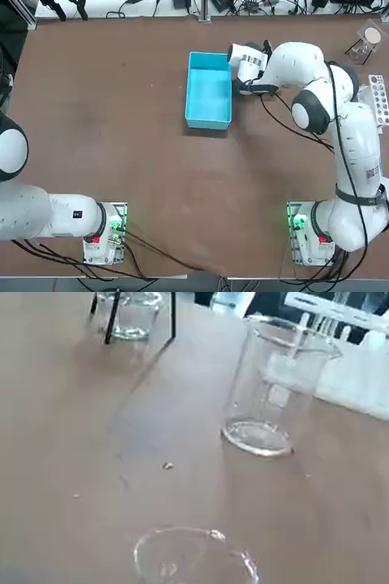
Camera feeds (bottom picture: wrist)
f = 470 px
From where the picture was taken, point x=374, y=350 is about 55.0 cm away.
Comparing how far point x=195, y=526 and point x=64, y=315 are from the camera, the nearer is point x=195, y=526.
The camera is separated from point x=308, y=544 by 30.7 cm.
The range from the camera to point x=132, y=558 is 25.9 cm.
